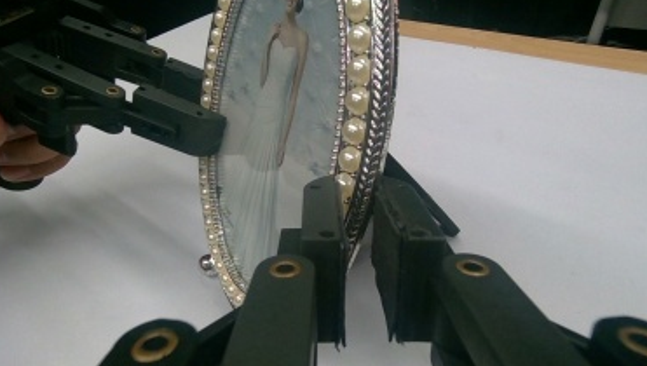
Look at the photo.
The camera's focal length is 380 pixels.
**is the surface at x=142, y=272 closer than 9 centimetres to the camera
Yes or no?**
No

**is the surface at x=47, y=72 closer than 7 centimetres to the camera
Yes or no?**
No

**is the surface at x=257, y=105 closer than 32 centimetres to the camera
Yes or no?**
Yes

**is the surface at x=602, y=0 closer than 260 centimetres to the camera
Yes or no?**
Yes

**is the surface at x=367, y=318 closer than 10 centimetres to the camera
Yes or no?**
No

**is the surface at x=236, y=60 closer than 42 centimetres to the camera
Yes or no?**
Yes

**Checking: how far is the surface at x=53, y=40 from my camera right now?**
18.6 centimetres

